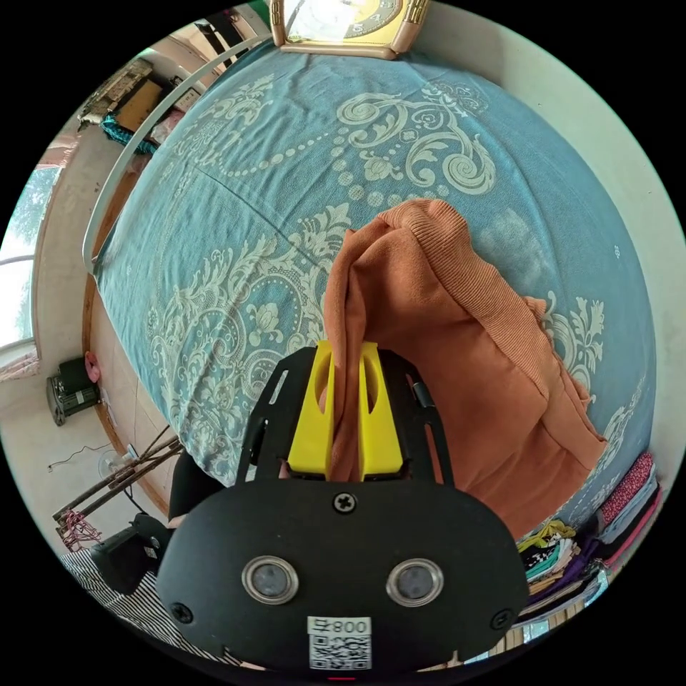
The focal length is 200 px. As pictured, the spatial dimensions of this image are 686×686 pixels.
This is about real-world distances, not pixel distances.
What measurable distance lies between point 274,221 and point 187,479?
0.511 meters

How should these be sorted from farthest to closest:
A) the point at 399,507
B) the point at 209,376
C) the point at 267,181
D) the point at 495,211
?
the point at 209,376
the point at 267,181
the point at 495,211
the point at 399,507

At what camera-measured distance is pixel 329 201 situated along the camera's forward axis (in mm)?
202

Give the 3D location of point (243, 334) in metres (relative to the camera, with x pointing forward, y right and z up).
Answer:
(0.248, -0.133, 0.019)

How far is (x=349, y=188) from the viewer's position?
0.195m

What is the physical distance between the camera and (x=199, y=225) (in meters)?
0.236

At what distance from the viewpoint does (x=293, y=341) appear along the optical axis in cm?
23.8

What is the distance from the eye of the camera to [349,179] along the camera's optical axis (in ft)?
0.633

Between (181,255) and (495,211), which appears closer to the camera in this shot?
(495,211)

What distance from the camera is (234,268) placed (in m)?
0.236

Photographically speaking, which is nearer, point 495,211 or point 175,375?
point 495,211

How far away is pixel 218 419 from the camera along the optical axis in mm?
279

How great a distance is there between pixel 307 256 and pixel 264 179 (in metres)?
0.146

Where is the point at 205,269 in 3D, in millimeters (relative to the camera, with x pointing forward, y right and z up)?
(244, -204, 118)

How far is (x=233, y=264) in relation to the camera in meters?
0.236

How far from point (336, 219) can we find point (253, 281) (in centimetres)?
12.8

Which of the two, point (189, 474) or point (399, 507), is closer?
point (399, 507)

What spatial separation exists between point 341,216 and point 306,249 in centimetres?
5.6

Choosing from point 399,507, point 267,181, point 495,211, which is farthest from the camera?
point 267,181

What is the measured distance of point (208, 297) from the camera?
0.820ft

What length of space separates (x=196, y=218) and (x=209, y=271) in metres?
0.108

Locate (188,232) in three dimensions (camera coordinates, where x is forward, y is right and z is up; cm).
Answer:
(24.1, -25.7, 19.2)

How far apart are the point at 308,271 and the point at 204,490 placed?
1.568ft
